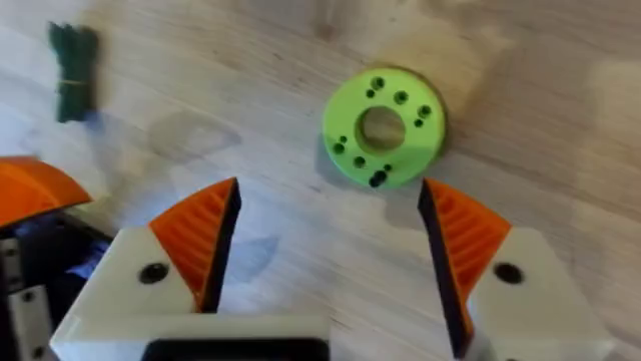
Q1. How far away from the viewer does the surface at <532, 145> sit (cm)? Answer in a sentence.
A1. The surface at <532, 145> lies at roughly 25.2 cm from the camera.

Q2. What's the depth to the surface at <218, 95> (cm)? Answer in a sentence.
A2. The distance from the camera to the surface at <218, 95> is 32.6 cm.

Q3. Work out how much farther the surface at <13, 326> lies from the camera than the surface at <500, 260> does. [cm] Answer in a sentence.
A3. The distance from the camera to the surface at <13, 326> exceeds that to the surface at <500, 260> by 12.7 cm.

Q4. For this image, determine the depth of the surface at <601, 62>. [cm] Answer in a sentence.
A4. The distance between the lens and the surface at <601, 62> is 22.4 cm.

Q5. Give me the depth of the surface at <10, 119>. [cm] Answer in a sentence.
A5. The estimated depth of the surface at <10, 119> from the camera is 43.4 cm.

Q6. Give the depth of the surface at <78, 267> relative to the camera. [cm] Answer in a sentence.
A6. Seen from the camera, the surface at <78, 267> lies at a depth of 44.0 cm.

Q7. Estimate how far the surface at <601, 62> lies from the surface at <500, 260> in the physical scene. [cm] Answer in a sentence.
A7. Going straight from the surface at <500, 260> to the surface at <601, 62> covers 17.8 cm.

